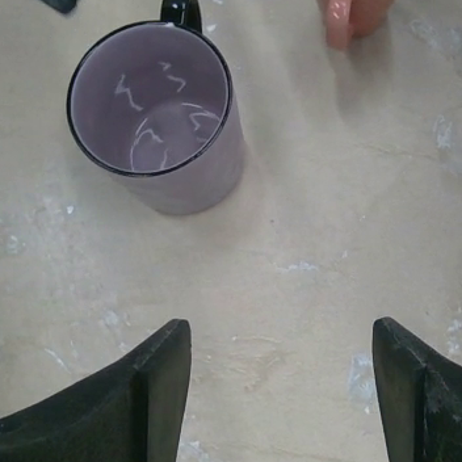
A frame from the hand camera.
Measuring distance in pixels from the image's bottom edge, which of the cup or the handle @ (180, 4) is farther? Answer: The handle
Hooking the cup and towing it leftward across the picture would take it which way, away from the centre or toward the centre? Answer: Away from the centre
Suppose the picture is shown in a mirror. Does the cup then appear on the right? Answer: Yes
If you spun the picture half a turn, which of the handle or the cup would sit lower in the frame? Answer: The handle
